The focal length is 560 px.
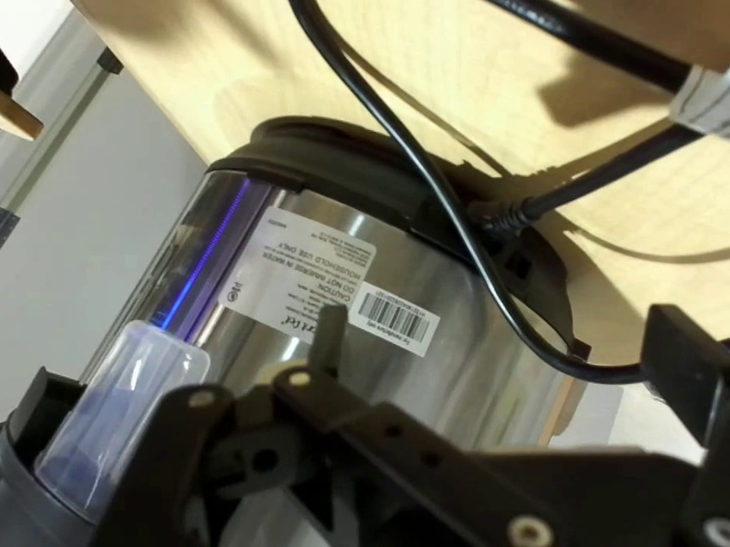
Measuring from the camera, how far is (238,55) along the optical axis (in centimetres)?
28.3

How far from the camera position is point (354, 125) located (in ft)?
0.954

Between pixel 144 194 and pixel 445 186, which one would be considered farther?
pixel 144 194

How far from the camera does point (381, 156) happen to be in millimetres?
285

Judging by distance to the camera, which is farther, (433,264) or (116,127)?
(116,127)

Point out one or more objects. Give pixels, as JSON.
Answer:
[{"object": "black cable", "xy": [442, 189]}]

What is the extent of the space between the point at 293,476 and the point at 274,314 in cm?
14.0

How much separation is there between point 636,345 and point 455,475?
0.382m

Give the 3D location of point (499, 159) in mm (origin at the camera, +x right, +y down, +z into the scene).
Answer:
(61, -52, 252)

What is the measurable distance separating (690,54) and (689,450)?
47.5 centimetres

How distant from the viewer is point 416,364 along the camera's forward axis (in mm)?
254

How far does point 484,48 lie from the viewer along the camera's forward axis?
188 millimetres

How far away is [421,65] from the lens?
0.215 meters

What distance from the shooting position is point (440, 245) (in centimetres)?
25.5

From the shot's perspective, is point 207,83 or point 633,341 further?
point 633,341

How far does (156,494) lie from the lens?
0.282ft

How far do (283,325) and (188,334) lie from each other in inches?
1.79

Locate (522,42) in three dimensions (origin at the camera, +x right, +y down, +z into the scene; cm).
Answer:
(5.1, -7.4, 17.7)
